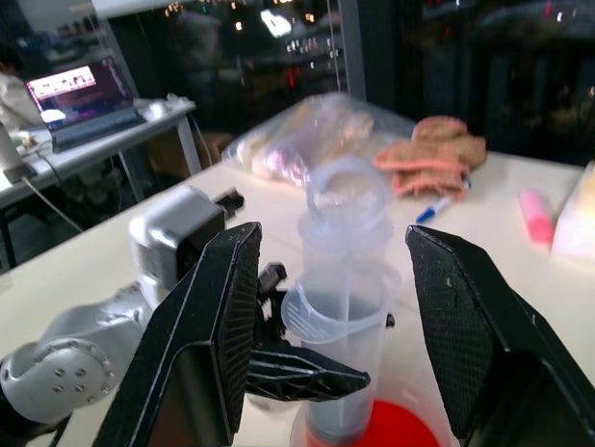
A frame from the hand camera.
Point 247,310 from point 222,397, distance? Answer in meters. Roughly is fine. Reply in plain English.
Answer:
The vector from point 247,310 to point 222,397 has a length of 0.02 meters.
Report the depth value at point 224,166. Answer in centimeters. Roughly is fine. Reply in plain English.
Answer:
The camera is separated from point 224,166 by 84 centimeters.
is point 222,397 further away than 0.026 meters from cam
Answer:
Yes.
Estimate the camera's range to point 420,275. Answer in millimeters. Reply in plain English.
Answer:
The depth of point 420,275 is 94 millimeters.
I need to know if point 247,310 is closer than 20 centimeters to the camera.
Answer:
Yes.
